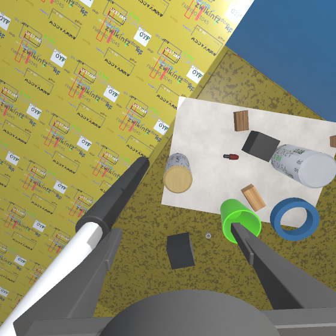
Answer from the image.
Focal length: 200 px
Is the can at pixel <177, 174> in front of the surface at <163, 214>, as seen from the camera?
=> yes
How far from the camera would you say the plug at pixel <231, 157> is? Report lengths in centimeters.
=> about 47.1 cm
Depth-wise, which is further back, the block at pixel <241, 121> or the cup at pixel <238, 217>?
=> the cup
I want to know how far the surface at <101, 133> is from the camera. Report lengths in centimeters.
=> about 126.0 cm
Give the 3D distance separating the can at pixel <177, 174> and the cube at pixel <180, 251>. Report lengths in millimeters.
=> about 226 mm
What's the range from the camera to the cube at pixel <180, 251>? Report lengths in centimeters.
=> about 48.8 cm
